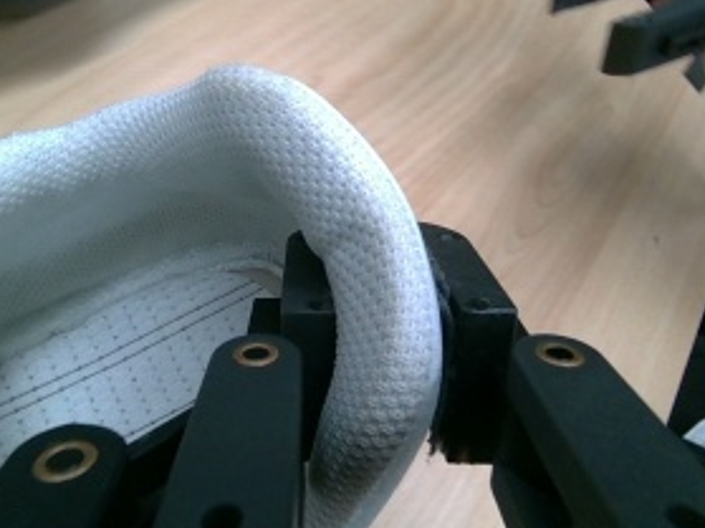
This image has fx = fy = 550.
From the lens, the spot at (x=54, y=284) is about 12 cm away.
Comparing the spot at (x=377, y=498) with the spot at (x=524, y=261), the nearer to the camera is the spot at (x=377, y=498).
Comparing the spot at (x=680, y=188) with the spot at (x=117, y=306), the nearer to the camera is the spot at (x=117, y=306).
